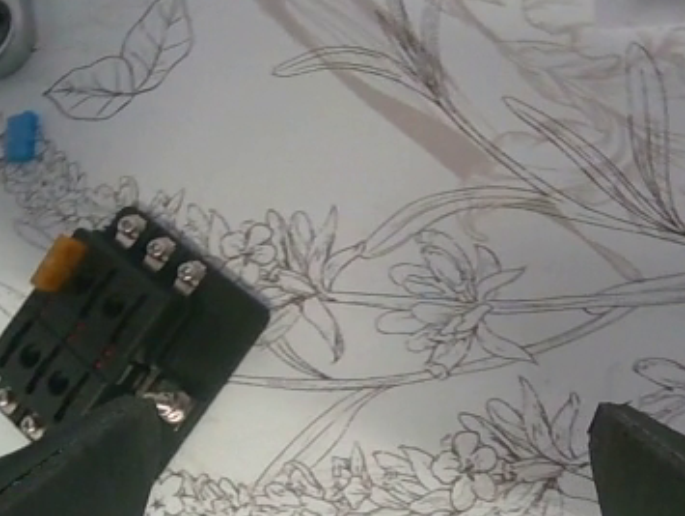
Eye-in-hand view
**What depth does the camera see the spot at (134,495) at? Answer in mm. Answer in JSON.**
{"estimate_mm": 135}

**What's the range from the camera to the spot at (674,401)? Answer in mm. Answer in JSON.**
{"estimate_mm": 202}

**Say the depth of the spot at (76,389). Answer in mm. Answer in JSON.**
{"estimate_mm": 241}

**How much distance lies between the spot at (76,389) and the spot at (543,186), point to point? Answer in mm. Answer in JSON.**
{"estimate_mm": 159}

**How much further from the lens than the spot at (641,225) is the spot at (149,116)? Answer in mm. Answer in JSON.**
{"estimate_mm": 69}

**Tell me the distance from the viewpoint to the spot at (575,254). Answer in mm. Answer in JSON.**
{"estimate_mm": 222}

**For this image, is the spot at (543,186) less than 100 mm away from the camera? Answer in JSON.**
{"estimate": false}

